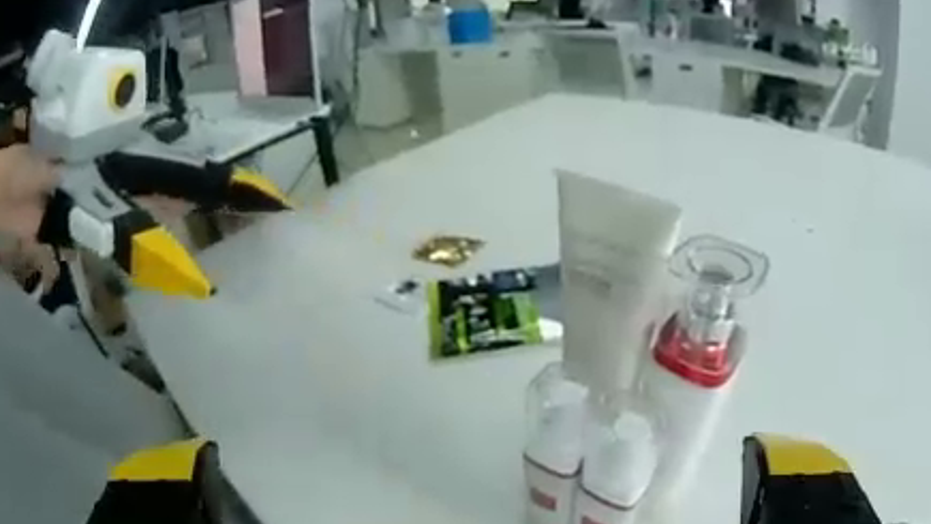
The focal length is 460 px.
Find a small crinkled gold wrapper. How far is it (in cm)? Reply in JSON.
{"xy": [448, 253], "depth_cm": 51.6}
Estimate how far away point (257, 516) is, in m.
0.236
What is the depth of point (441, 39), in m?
3.198
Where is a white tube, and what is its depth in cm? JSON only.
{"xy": [619, 234], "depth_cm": 17.9}
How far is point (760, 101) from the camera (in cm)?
268.7
